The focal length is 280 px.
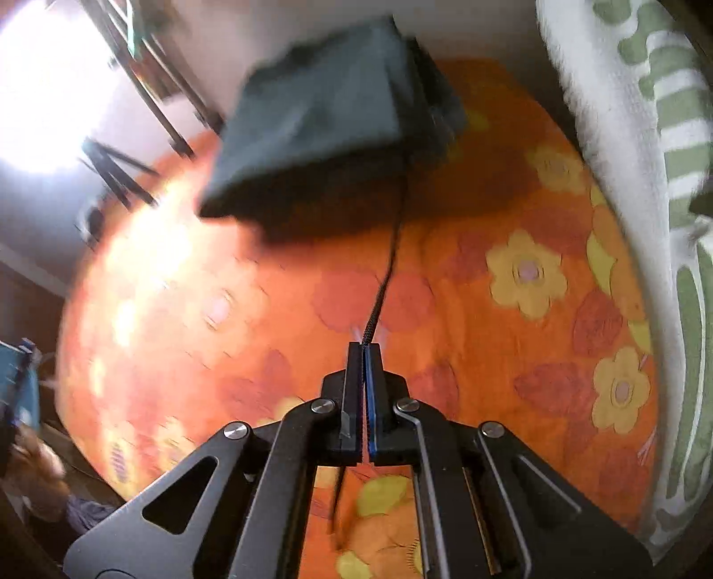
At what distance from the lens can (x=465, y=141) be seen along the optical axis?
231mm

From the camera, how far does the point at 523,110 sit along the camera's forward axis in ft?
0.76

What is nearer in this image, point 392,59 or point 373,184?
point 392,59

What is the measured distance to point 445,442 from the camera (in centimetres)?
6.0

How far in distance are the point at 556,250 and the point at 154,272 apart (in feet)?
1.44

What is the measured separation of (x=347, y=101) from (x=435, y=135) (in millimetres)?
75

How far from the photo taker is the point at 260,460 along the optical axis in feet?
0.20

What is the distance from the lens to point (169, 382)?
22.2 centimetres

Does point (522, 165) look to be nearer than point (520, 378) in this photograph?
No

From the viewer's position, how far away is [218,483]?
0.04m

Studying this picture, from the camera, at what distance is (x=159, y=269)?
0.29 metres

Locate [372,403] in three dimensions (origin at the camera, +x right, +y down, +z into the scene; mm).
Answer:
(5, 39, 82)

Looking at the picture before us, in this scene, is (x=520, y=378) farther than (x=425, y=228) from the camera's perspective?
No

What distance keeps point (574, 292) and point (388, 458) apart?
0.18 m

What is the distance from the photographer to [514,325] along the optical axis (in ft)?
0.54

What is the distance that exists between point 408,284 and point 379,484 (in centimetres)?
14.4

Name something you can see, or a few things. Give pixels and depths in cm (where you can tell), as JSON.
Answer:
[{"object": "folded dark-grey pants", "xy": [325, 107], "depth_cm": 19.7}, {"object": "thin black drawstring cord", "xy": [379, 303]}]

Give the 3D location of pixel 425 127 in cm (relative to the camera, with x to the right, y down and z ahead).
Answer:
(4.9, -11.1, 17.0)
